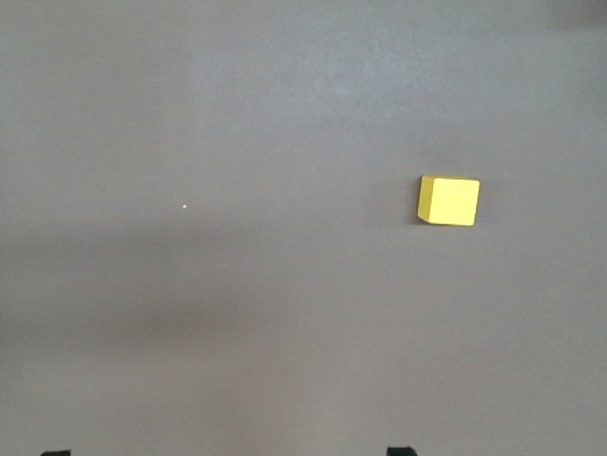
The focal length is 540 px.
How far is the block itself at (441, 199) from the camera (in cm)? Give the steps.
Physical span ≈ 5.9 cm
Endpoints: (420, 198), (477, 203)
Span in the image = √((477 − 420)² + (203 − 198)²) = 57 px
Distance = focal length × physical span / span in the image = 540 × 5.9 / 57 = 55.9 cm
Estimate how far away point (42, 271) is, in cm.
64.6
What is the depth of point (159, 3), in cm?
57.3
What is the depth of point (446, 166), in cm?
61.0
